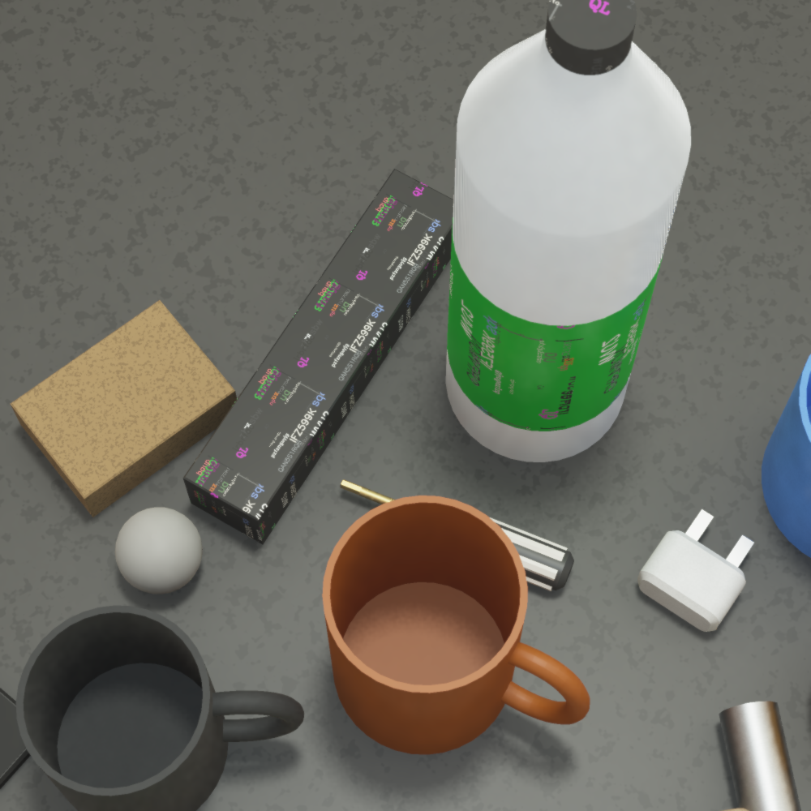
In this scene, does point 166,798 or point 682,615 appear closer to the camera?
point 166,798

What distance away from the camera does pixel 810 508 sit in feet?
2.80

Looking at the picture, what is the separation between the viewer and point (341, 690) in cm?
83.9

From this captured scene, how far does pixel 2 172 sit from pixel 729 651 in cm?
43.6

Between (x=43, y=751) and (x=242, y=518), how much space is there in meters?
0.14

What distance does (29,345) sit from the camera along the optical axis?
937mm

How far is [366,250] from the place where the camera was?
0.92 metres

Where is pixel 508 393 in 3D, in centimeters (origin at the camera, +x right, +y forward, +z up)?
(4.5, 84.4, 0.5)

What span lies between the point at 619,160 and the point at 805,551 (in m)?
0.29

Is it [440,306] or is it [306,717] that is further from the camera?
[440,306]

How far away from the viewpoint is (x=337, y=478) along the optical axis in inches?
35.81

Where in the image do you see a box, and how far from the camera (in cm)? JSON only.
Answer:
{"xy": [323, 358], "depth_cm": 89.4}

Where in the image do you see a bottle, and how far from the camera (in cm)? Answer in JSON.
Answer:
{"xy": [559, 229], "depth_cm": 69.7}

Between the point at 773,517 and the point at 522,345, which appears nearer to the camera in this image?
the point at 522,345

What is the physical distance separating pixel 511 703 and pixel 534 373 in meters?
0.15

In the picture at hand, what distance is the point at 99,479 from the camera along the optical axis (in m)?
0.88

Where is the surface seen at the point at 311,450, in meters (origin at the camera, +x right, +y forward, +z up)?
(-0.044, 0.889, -0.021)

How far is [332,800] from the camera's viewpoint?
851mm

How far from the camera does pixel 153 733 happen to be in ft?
2.82
